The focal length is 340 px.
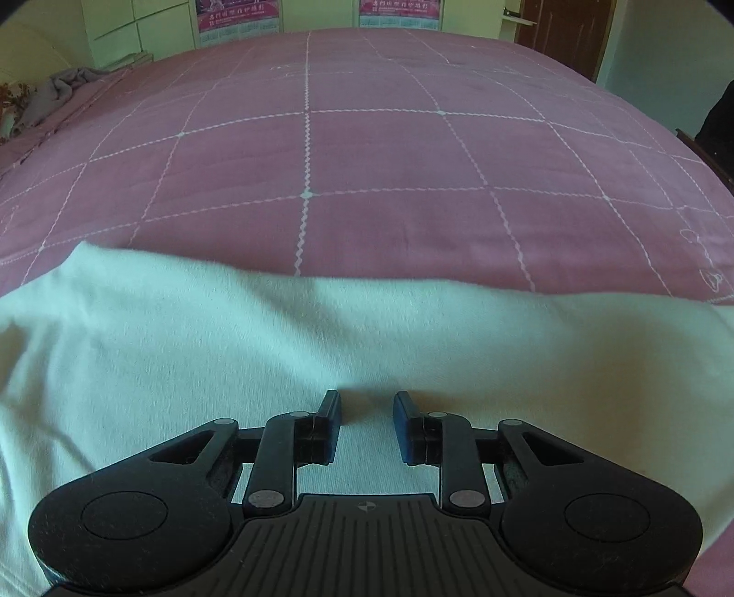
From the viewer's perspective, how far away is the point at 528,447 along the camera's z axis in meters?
0.078

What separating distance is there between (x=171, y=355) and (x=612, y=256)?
0.313m

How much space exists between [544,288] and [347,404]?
0.473ft

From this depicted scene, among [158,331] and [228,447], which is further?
[158,331]

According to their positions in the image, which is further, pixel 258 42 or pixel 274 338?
pixel 258 42

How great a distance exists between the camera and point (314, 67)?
1.445ft

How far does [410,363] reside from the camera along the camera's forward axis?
0.521 ft

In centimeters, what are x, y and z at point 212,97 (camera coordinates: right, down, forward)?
(-21.9, -31.3, 37.7)

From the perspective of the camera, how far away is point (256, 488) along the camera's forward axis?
2.52 inches

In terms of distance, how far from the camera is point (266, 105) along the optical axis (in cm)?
34.2

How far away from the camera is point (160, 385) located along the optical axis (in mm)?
148

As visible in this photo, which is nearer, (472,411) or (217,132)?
(472,411)

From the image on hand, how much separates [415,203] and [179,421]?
0.687 feet

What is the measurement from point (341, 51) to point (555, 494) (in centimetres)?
77.8

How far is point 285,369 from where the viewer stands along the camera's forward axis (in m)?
0.154

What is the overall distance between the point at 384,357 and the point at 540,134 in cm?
35.2

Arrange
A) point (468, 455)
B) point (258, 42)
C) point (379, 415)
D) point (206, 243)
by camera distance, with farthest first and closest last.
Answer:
point (258, 42) > point (206, 243) > point (379, 415) > point (468, 455)

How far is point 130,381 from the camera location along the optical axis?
0.485 feet

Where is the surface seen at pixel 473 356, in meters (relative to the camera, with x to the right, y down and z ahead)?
(0.053, 0.019, 0.163)

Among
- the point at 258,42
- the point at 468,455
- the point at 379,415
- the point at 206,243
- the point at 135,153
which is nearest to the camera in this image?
the point at 468,455

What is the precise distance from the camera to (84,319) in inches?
6.63

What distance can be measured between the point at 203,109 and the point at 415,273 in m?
0.372

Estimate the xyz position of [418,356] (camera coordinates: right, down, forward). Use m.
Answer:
(0.025, 0.018, 0.162)
